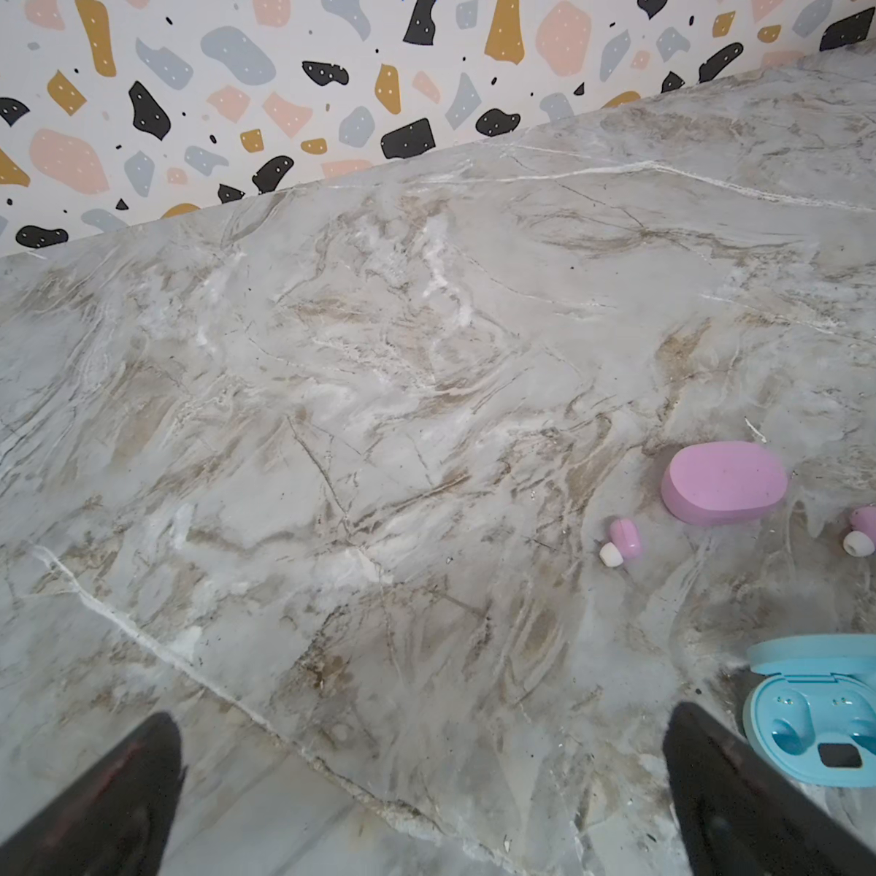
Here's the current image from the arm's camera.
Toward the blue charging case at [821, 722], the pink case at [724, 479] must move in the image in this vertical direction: down.
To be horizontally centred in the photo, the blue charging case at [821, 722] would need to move left.
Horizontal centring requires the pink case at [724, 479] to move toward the left.
